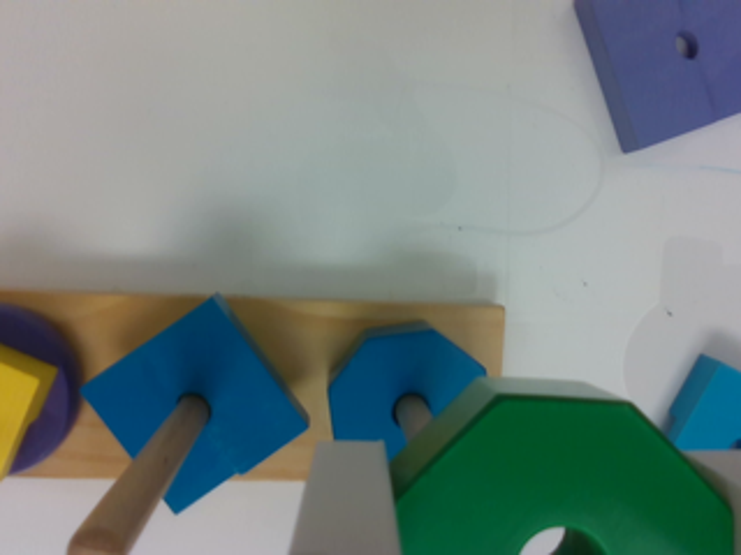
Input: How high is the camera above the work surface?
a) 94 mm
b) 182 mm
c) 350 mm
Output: c
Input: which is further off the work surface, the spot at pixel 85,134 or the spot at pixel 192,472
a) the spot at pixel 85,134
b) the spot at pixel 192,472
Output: b
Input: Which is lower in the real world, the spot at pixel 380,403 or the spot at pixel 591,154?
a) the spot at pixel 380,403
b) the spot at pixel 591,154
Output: b
